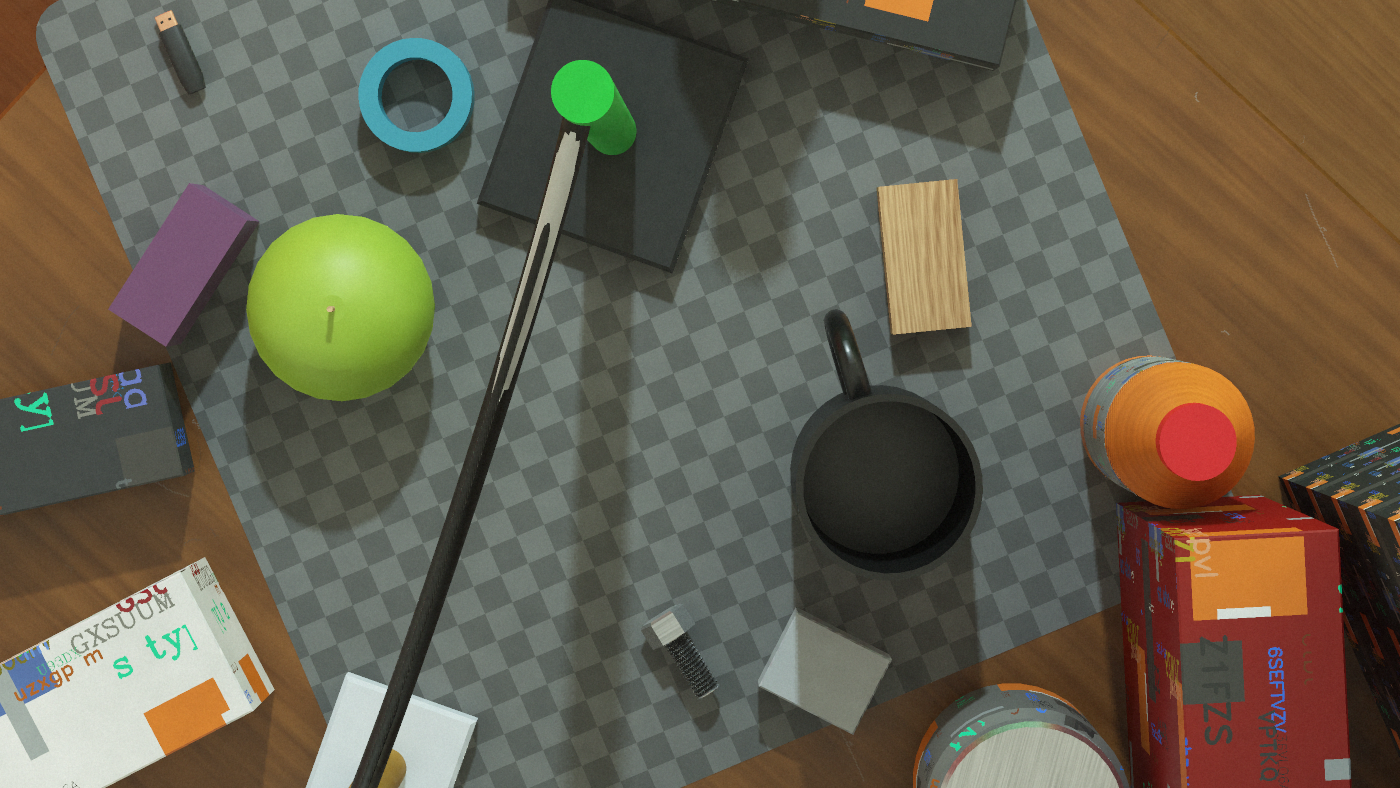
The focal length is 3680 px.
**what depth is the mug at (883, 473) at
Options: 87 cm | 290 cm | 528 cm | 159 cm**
159 cm

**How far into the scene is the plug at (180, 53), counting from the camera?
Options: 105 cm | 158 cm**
158 cm

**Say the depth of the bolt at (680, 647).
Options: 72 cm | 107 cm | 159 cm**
159 cm

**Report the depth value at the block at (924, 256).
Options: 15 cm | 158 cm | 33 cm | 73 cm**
158 cm

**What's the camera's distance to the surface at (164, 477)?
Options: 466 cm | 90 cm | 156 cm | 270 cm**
156 cm

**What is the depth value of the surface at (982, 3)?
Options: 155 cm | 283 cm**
155 cm

